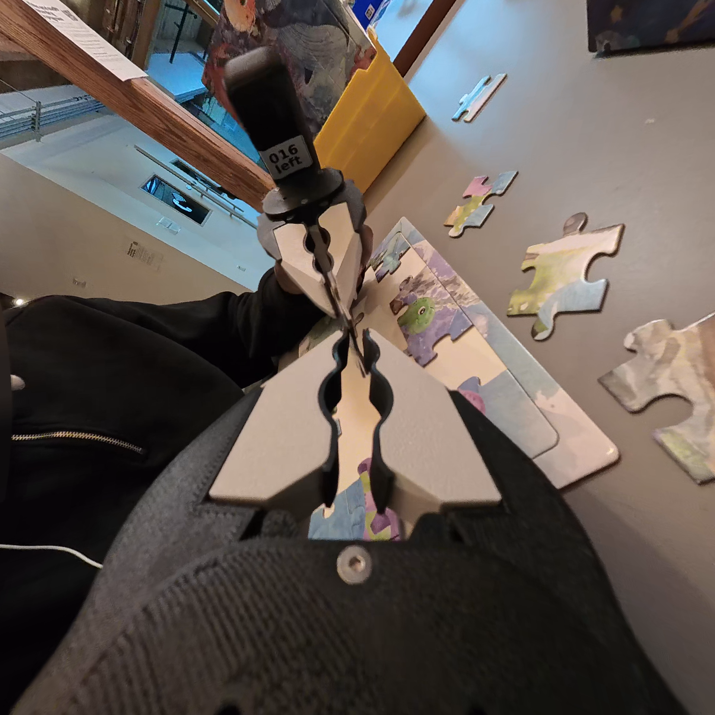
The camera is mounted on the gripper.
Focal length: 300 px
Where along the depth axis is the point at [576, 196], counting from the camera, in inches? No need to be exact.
7 inches
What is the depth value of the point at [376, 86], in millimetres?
378 millimetres
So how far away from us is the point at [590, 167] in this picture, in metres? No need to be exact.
0.17 metres
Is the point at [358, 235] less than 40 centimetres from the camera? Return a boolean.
true
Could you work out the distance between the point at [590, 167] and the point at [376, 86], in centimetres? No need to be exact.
33 centimetres
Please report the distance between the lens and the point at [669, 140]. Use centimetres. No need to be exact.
14 centimetres
